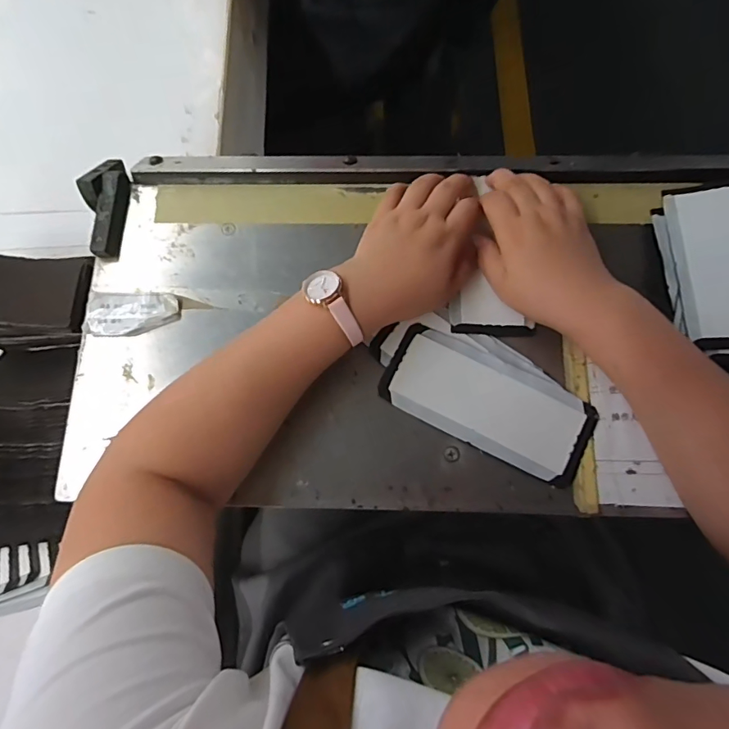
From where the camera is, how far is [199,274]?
1.341ft

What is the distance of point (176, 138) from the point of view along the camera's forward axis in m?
0.583

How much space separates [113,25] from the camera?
0.629 meters

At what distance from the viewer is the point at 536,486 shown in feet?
1.166

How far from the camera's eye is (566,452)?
359 millimetres

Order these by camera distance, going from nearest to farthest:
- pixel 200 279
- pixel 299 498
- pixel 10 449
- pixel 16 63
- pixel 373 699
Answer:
pixel 373 699 < pixel 299 498 < pixel 200 279 < pixel 10 449 < pixel 16 63

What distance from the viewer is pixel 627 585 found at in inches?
19.18

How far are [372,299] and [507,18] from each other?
1551 mm

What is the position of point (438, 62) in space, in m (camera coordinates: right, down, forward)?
(0.137, -0.557, 0.853)

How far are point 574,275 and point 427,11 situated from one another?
673mm

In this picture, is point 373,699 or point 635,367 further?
point 635,367

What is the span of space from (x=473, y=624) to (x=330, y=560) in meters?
0.208

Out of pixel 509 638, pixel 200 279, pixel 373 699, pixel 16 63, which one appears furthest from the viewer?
pixel 16 63

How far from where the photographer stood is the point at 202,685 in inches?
7.94

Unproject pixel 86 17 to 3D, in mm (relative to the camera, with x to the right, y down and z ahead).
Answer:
(-381, -476, 634)

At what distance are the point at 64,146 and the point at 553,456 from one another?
2.319 feet

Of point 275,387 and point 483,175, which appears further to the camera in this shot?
point 483,175

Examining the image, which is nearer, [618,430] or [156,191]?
[618,430]

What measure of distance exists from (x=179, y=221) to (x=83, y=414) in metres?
0.188

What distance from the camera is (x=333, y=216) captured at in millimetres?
418

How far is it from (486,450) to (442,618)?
12.4cm

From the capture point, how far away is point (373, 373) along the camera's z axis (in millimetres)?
379

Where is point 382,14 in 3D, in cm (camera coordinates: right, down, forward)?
(3.1, -59.2, 78.2)
